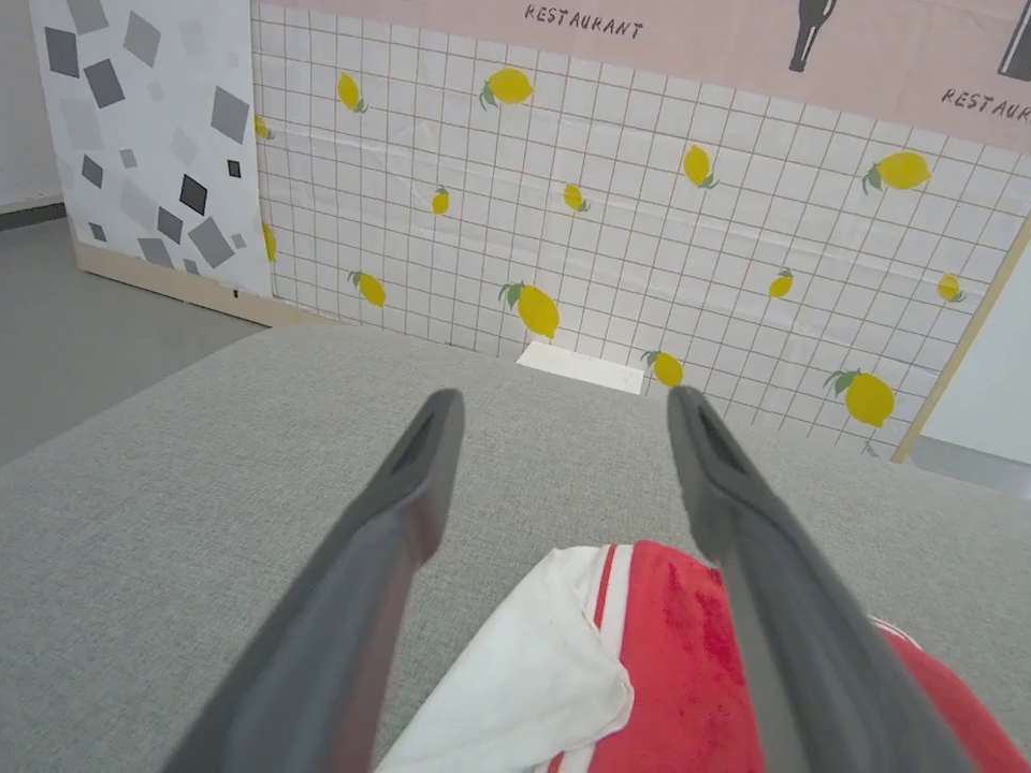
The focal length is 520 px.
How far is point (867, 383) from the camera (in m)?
0.86
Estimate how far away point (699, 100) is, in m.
0.75
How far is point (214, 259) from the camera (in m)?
1.09
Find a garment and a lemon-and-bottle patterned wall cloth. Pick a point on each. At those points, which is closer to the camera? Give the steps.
Garment: at (593, 683), depth: about 20.4 cm
Lemon-and-bottle patterned wall cloth: at (702, 191), depth: about 80.4 cm
Depths: 20.4 < 80.4
Closer to the camera: garment
